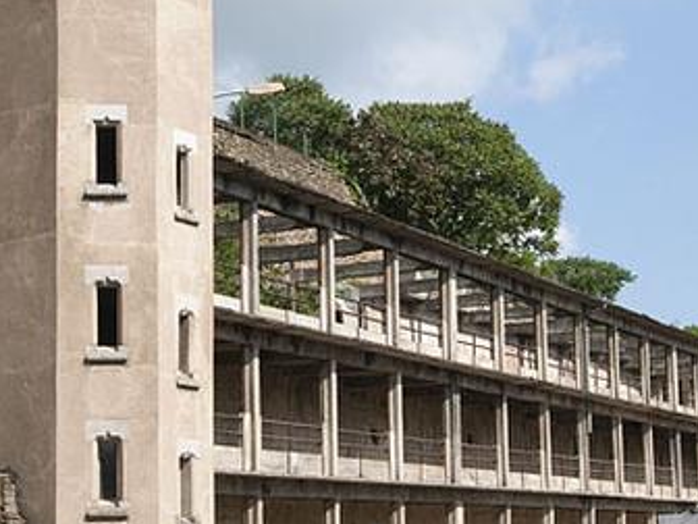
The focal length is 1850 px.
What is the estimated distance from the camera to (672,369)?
61255mm

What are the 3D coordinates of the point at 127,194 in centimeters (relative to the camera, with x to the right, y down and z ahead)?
(-366, -112, 3046)

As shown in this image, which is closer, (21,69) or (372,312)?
(21,69)

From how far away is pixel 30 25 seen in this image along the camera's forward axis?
3094cm

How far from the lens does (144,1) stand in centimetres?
3103

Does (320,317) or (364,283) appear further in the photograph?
(364,283)

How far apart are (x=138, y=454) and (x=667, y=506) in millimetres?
32682

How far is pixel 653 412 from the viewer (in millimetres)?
58054

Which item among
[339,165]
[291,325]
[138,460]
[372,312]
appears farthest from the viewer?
[339,165]

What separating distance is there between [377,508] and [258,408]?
33.2ft

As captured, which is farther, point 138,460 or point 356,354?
point 356,354

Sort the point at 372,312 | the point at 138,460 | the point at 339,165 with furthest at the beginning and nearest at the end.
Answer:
the point at 339,165 → the point at 372,312 → the point at 138,460

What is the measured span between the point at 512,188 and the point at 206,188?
41780mm

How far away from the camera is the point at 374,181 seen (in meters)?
71.3

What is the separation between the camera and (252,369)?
35.0 m

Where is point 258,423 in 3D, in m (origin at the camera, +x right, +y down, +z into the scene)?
(-1.69, 2.99, 34.53)

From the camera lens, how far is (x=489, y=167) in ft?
236

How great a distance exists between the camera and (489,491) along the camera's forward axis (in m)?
45.6

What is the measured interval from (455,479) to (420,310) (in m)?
9.10

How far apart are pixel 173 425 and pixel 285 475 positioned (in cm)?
511

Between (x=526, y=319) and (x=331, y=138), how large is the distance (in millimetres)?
18184

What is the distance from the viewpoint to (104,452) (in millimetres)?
30052

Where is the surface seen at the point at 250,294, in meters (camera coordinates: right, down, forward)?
(-1.87, 0.61, 34.94)
